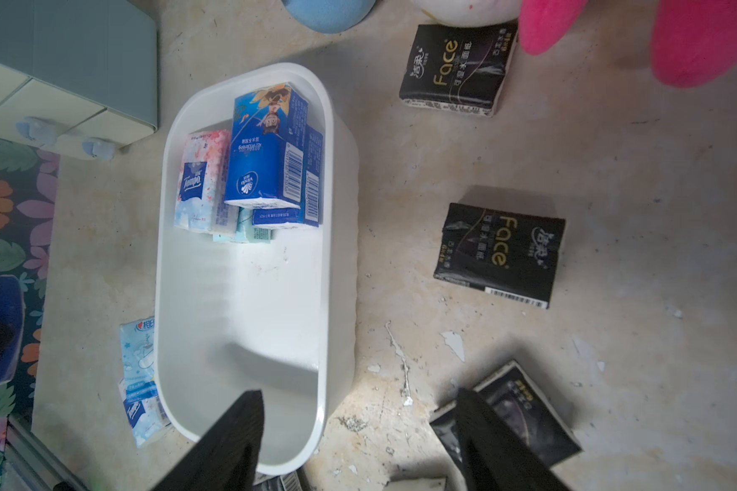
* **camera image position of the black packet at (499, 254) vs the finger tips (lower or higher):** higher
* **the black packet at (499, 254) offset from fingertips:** right by 0.083 m, then up by 0.014 m, then forward by 0.077 m
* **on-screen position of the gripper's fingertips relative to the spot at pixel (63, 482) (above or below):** above
